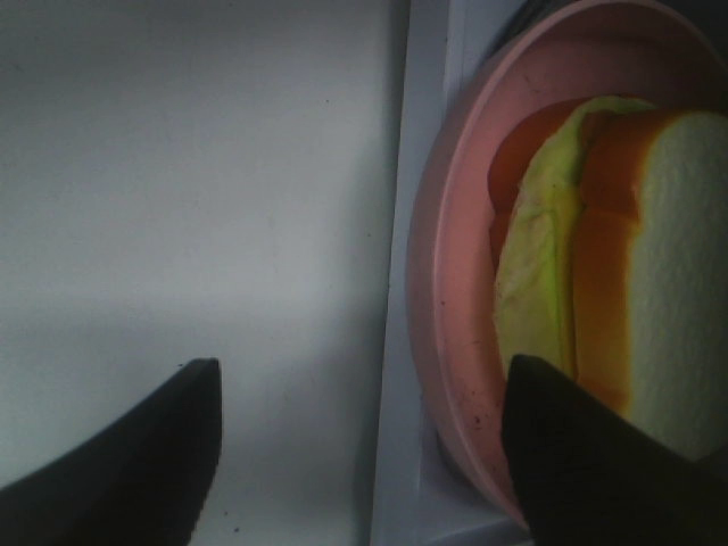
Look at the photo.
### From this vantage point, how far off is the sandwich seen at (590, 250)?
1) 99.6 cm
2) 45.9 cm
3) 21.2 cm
3) 21.2 cm

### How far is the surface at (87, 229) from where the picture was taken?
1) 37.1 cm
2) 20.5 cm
2) 20.5 cm

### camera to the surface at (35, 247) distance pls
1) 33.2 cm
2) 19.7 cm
2) 19.7 cm

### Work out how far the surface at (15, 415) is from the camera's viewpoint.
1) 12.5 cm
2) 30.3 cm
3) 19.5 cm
3) 19.5 cm

